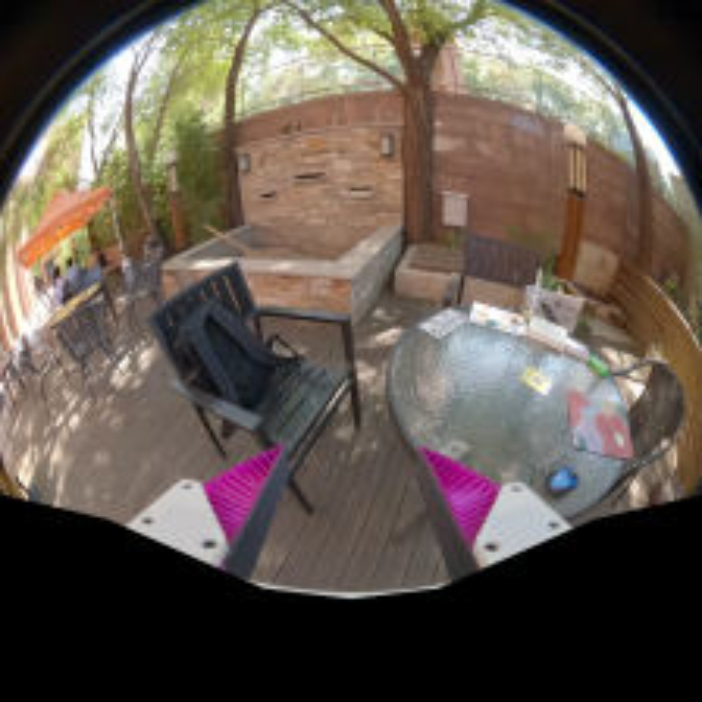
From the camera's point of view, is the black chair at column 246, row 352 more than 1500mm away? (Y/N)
N
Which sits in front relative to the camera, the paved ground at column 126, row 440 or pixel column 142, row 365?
paved ground at column 126, row 440
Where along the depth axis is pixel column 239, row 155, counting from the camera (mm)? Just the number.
3202
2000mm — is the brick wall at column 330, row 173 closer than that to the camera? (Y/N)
N
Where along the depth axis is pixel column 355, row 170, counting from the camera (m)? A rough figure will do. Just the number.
2.97
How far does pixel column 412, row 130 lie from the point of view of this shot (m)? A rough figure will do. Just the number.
2.33
